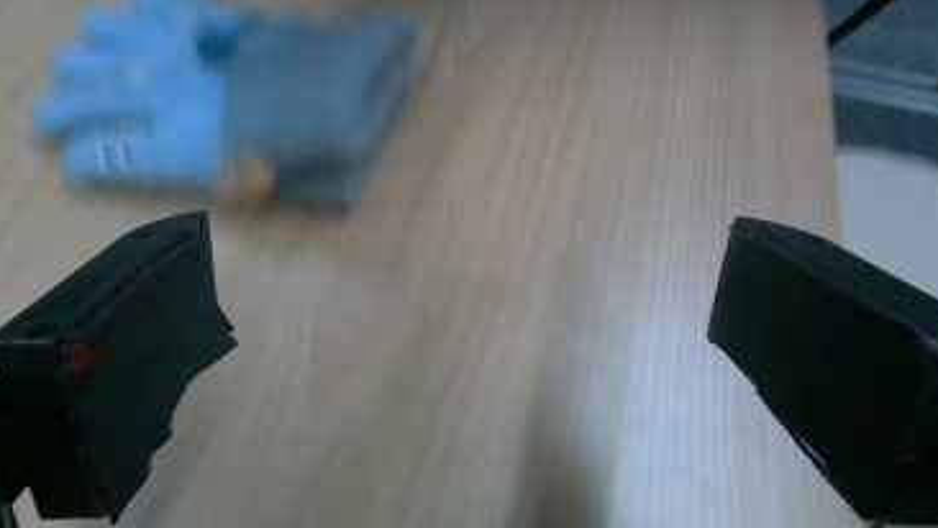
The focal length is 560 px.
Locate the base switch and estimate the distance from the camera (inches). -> This photo doesn't show any base switch.
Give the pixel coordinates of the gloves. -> column 216, row 106
